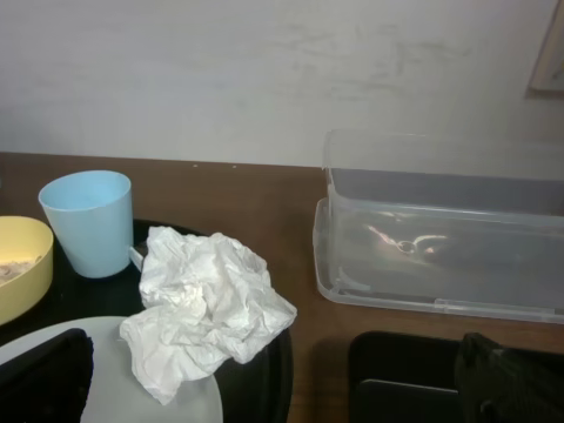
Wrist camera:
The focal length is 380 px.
Operator: With the gripper held still, would the yellow bowl seen at <7, 239> need to move right to line up with it? (Y/N)
Robot: Y
Operator: Going by the picture alone, is the napkin seen at <216, 315> up or down from the round black tray seen at <255, 383>? One word.
Robot: up
Operator: Which lateral direction in the image, right or left, should the light-blue cup be shifted to align with the gripper?
Robot: right
Operator: Relative to the yellow bowl seen at <7, 239>, how far left/right, up/down and forward/back is the napkin seen at <216, 315>, using the camera's directions? Give it in millimetres.
Robot: 215 mm to the right, 47 mm down, 94 mm back
